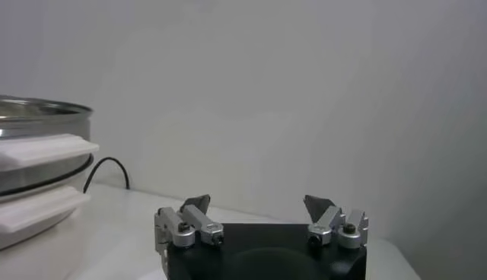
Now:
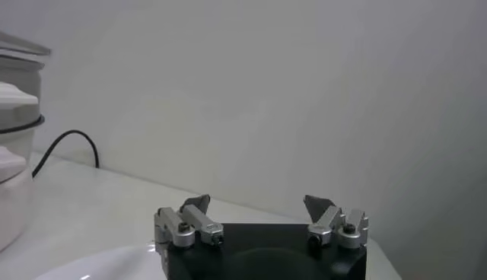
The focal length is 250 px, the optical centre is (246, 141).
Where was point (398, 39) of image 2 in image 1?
[402, 57]
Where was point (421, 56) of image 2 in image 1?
[425, 72]
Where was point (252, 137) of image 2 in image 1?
[271, 154]
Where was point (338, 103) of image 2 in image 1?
[350, 119]
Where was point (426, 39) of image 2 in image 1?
[429, 56]
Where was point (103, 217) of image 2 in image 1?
[144, 237]
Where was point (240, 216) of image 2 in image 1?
hidden
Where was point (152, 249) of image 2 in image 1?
hidden
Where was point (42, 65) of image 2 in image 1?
[91, 111]
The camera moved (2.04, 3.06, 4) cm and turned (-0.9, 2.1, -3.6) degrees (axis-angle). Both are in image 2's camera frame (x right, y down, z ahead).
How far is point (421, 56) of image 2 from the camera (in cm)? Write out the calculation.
In image 1: (425, 72)
Lens distortion: small
Corrected for the turn = (425, 72) rotated by (0.9, -2.1, 3.6) degrees = (416, 80)
Parallax in y = 80 - 56 = 24 px
Pixels from centre = 80 - 141 = -61 px
Depth = (focal length · move down - pixels from centre · move ahead) / parallax = (250 · 3.06 - (-61) · 4) / 24 = (765 - (-244)) / 24 = 1009 / 24 = 42.0 cm
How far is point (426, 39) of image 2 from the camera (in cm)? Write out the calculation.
In image 1: (429, 56)
Lens distortion: small
Corrected for the turn = (429, 56) rotated by (0.9, -2.1, 3.6) degrees = (421, 65)
Parallax in y = 65 - 39 = 26 px
Pixels from centre = 65 - 141 = -76 px
Depth = (focal length · move down - pixels from centre · move ahead) / parallax = (250 · 3.06 - (-76) · 4) / 26 = (765 - (-304)) / 26 = 1069 / 26 = 41.1 cm
